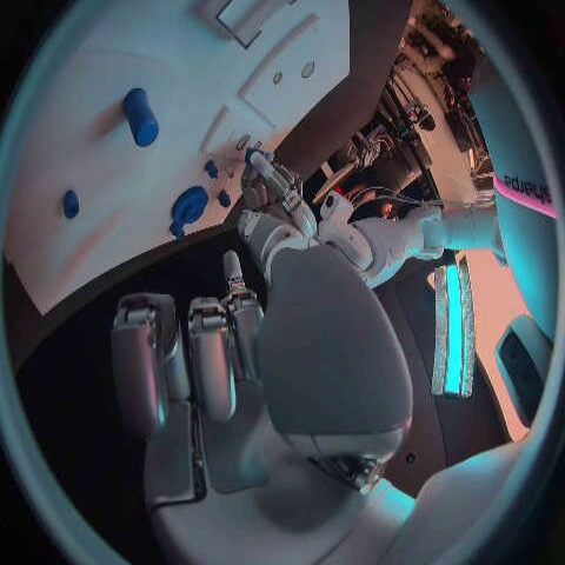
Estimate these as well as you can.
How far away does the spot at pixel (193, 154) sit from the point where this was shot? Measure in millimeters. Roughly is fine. About 150 mm.
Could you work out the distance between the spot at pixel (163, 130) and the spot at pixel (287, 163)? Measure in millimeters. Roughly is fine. About 335 mm.
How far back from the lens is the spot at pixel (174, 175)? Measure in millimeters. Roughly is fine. About 152 mm.
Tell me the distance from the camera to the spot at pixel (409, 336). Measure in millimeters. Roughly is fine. About 1550 mm.
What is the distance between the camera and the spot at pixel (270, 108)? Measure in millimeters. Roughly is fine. About 160 mm.
